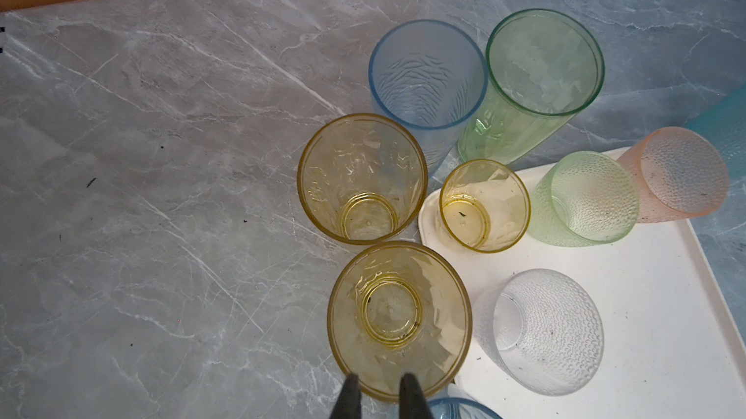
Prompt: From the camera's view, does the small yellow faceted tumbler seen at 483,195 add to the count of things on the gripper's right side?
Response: Yes

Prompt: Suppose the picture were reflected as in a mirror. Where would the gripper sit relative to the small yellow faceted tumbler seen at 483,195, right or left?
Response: Right

